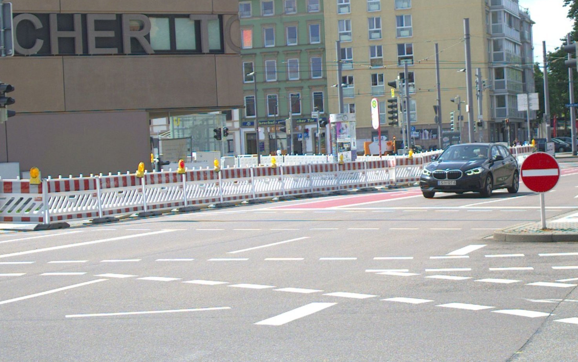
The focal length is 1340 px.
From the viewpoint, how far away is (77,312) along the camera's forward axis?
12.3m

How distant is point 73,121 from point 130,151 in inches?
86.4

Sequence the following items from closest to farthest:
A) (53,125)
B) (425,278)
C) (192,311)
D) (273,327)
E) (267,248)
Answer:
(273,327) → (192,311) → (425,278) → (267,248) → (53,125)

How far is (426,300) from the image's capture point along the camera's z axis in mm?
12578

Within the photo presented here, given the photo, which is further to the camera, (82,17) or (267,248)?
(82,17)

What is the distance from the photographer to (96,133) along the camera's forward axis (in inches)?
1716

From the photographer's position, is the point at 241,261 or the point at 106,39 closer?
the point at 241,261

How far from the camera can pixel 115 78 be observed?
43952 mm

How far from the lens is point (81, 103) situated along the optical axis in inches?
1707

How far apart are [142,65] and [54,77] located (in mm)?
3041

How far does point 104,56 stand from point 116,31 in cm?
93

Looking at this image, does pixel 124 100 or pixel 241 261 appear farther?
pixel 124 100

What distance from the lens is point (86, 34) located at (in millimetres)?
43426

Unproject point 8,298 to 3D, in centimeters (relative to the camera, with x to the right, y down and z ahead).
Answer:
(-280, 117, 1346)

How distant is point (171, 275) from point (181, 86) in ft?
98.0

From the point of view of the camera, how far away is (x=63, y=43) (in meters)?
43.0

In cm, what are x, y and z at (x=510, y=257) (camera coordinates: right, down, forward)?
(279, 95, 1697)

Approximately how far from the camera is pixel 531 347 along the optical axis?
961 cm

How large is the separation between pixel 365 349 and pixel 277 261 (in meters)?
7.47

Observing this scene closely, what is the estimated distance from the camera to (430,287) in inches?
545

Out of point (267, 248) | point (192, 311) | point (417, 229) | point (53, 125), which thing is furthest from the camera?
point (53, 125)

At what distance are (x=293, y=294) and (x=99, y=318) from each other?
2326 mm

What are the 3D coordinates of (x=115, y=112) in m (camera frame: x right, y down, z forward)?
(-5.68, -2.21, 43.97)
